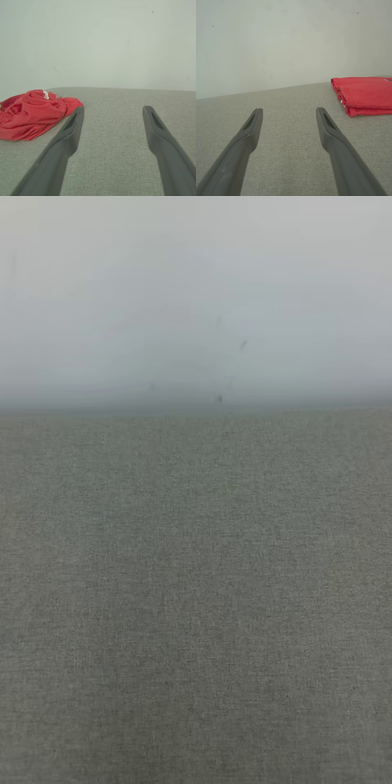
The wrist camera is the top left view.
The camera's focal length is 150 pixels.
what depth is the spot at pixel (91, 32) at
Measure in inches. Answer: 24.0in
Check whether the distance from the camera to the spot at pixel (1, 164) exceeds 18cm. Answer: yes
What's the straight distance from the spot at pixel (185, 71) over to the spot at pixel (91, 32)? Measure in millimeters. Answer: 427mm
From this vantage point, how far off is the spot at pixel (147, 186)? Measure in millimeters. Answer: 191mm
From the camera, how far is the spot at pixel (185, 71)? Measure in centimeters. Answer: 60.0cm
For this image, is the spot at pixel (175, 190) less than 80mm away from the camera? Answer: yes
